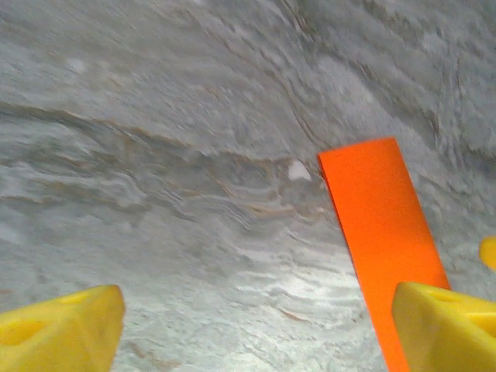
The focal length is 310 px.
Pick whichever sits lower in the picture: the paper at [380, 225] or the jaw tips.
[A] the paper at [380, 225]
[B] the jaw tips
B
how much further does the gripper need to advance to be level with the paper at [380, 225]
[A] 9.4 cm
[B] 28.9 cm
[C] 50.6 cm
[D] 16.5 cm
D
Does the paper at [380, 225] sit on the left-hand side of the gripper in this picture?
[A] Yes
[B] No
B
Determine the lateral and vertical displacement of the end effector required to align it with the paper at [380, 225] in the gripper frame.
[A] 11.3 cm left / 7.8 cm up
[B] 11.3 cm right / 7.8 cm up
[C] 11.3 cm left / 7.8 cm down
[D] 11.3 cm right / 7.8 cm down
D
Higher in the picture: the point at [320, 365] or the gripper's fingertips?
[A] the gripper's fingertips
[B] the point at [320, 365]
A
